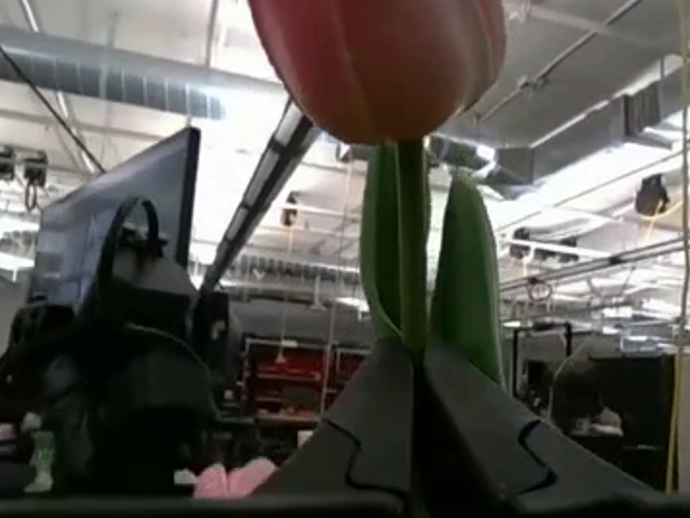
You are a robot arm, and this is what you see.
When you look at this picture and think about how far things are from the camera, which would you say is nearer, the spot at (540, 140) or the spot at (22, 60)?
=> spot at (22, 60)
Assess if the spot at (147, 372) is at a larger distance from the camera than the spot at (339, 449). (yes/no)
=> yes
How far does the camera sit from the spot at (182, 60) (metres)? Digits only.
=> 2.7
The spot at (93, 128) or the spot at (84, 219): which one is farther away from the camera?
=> spot at (93, 128)
